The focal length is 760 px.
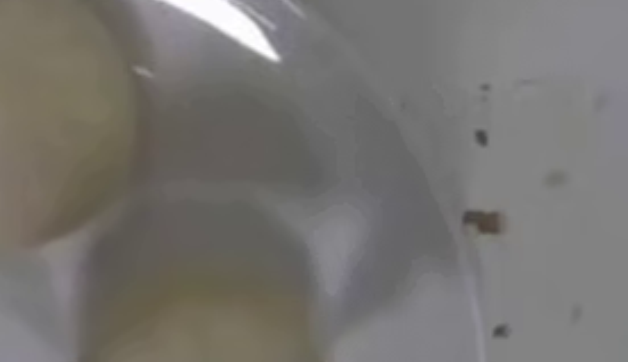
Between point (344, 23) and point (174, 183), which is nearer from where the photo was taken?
point (174, 183)

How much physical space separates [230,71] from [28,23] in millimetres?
67

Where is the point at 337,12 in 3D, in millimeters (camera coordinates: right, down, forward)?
(7, -57, 266)

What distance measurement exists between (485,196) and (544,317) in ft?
0.157

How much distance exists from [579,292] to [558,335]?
0.056 ft

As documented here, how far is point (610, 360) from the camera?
29.1 cm

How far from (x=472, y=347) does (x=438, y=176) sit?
58mm

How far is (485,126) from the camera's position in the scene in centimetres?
28.0

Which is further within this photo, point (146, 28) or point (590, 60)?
point (590, 60)

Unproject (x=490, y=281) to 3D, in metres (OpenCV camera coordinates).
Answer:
(0.059, 0.035, 0.277)

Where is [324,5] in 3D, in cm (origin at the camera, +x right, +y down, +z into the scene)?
(0.2, -5.9, 26.5)

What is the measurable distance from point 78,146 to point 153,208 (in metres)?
0.041

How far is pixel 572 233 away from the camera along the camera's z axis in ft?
0.945

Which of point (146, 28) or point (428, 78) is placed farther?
point (428, 78)

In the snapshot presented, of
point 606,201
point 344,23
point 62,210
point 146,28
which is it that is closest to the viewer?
point 62,210

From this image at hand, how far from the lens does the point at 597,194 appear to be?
292mm

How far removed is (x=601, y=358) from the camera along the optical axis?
0.290 meters

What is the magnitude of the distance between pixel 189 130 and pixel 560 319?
0.148 metres

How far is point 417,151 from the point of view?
0.856ft

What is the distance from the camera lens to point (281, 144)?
24.9 cm

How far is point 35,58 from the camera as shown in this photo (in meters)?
0.201

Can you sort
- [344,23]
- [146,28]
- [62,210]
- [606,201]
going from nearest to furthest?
[62,210] → [146,28] → [344,23] → [606,201]

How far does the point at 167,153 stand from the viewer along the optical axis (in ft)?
0.788
